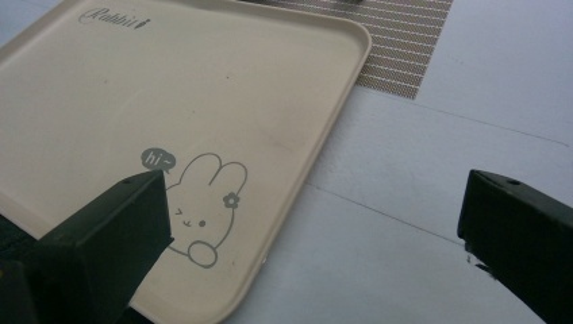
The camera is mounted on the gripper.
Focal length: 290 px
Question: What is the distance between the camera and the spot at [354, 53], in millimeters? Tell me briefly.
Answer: The spot at [354, 53] sits 249 millimeters from the camera.

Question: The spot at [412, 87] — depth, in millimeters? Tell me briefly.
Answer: The depth of the spot at [412, 87] is 227 millimeters.

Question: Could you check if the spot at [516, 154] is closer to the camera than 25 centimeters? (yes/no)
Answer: yes

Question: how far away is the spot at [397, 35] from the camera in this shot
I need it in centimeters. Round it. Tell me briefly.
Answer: Looking through the camera, the spot at [397, 35] is about 26 centimeters away.

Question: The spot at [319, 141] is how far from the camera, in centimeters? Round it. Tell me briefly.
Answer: Along the camera's viewing axis, the spot at [319, 141] is 21 centimeters out.

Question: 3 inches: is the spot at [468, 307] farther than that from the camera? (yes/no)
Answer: yes

